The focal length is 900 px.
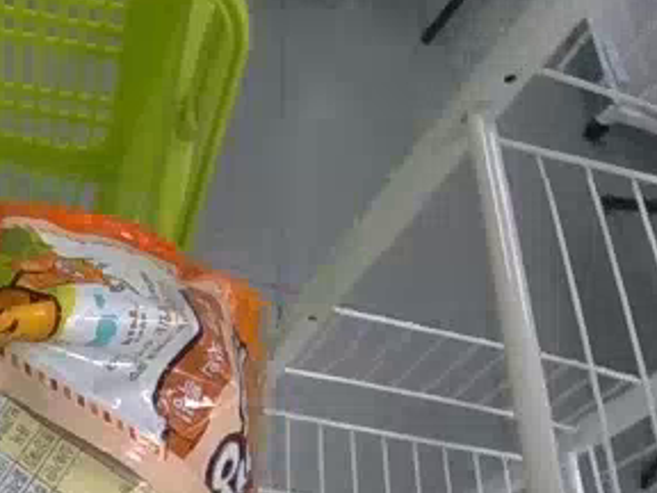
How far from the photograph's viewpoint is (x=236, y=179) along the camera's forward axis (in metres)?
1.663

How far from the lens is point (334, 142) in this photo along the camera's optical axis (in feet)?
5.973

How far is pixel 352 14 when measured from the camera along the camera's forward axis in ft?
6.808

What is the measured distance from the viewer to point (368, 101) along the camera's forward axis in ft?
6.328

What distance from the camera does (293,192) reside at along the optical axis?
1.702 meters

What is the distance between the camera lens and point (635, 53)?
89.44 inches

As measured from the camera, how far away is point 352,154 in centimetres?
182.1

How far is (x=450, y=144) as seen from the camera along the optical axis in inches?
16.09

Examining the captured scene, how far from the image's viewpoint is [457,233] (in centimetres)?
180.6

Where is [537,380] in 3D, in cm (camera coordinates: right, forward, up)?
(7.1, 31.6, -4.6)
